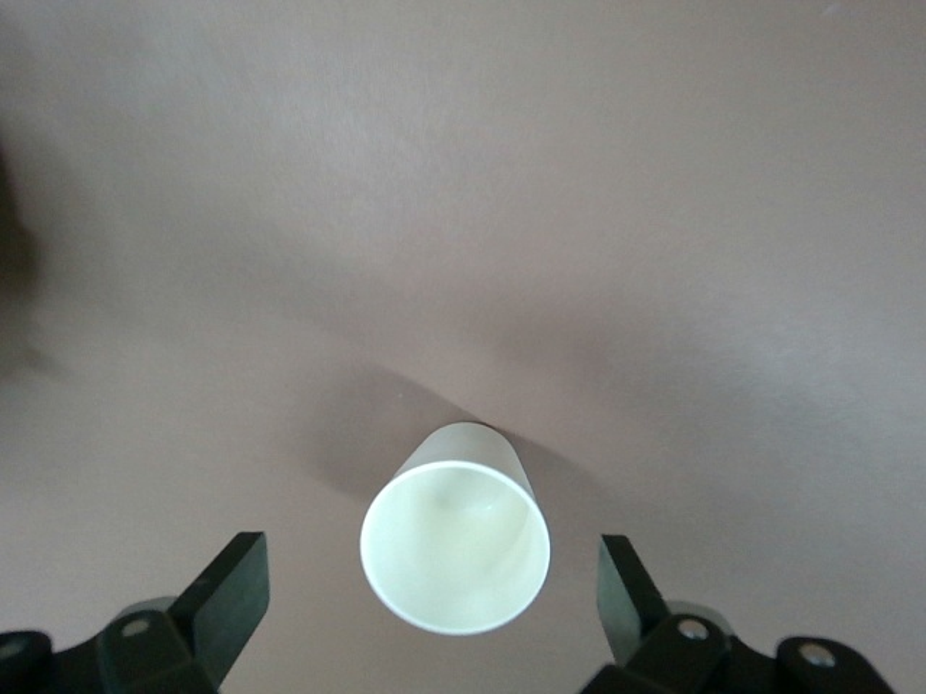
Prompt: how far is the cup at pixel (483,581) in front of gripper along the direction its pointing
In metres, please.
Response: The cup at pixel (483,581): 0.079 metres.

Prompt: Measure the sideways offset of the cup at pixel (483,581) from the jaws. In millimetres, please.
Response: Around 17 millimetres right.

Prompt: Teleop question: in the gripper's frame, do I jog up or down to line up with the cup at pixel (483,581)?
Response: Shift down.

